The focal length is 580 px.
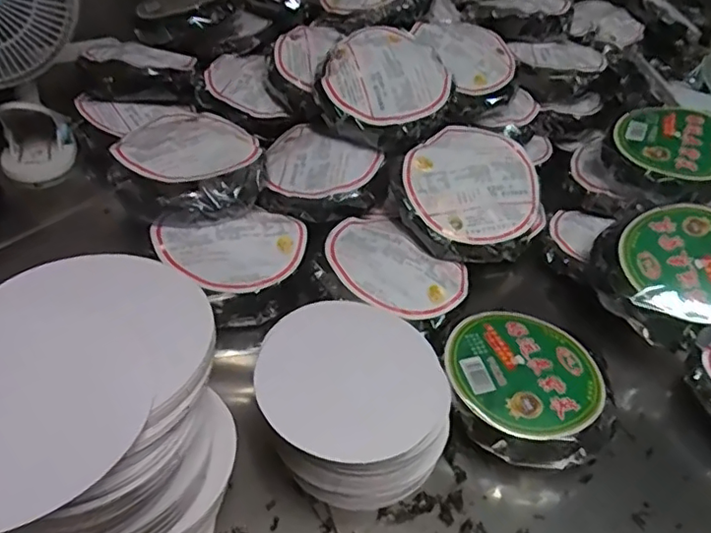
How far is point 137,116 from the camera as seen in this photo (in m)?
0.74

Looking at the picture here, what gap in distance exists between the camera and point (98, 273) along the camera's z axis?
37.6cm

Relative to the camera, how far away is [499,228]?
1.959ft

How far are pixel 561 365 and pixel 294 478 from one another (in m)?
0.25

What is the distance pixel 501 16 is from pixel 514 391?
57.0cm

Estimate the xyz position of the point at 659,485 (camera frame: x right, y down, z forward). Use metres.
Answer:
(0.262, 0.189, 0.498)

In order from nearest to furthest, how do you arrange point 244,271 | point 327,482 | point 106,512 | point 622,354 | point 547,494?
point 106,512 < point 327,482 < point 547,494 < point 244,271 < point 622,354

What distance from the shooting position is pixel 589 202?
728 millimetres

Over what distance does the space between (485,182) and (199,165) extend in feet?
0.96

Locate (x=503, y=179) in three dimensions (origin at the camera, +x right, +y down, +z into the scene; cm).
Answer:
(15.8, -9.3, 61.6)

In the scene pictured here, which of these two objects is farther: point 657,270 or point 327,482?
point 657,270

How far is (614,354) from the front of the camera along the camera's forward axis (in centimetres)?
61.5

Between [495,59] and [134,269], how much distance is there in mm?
555

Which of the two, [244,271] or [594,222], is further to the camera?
[594,222]

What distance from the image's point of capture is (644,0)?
3.368 feet

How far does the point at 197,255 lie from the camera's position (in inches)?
21.77

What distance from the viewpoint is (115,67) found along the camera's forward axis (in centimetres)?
73.4

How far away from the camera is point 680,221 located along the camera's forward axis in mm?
604

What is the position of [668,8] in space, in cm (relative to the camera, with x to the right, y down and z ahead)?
(54.8, -45.3, 101.1)

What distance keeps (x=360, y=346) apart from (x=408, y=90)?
31.1 cm

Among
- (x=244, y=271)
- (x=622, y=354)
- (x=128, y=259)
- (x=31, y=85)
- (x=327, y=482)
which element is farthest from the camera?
(x=31, y=85)

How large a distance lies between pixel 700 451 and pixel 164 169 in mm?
576
